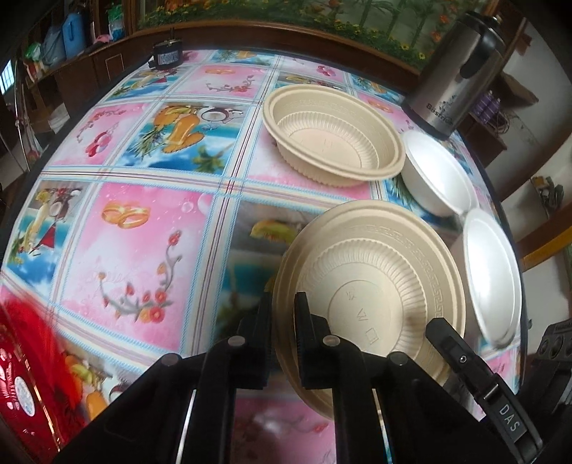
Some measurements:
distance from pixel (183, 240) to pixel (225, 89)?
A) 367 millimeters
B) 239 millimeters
B
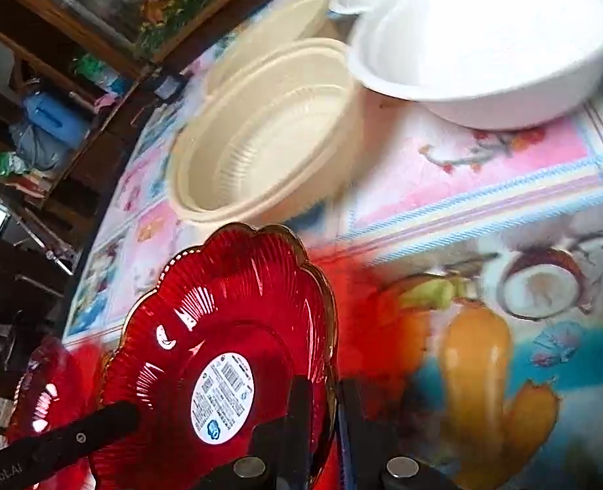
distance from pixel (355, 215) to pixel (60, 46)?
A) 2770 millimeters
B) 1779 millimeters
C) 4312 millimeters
B
